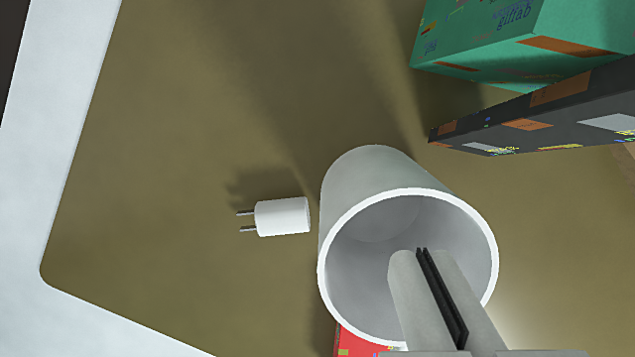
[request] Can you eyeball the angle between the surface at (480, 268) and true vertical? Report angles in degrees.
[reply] 0°.
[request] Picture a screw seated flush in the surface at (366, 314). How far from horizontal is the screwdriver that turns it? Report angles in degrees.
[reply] 0°.
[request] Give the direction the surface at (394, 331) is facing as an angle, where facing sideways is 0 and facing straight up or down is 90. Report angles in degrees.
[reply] 0°.
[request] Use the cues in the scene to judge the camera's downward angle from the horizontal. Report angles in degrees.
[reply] 74°.
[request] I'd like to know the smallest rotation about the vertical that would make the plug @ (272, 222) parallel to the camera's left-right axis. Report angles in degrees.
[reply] 7°.
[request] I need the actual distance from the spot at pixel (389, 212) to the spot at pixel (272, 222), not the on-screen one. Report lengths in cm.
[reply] 9 centimeters.
